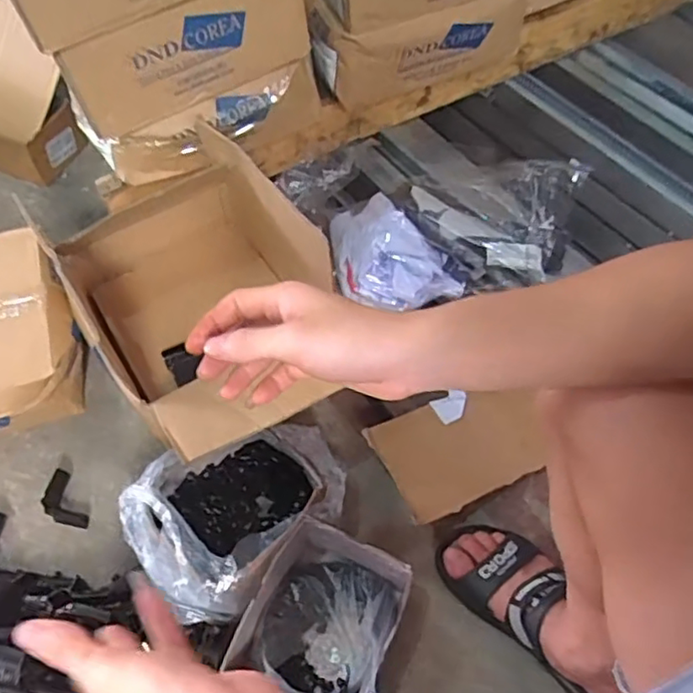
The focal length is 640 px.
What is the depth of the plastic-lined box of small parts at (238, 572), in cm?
79.7
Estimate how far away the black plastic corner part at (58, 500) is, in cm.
85.9
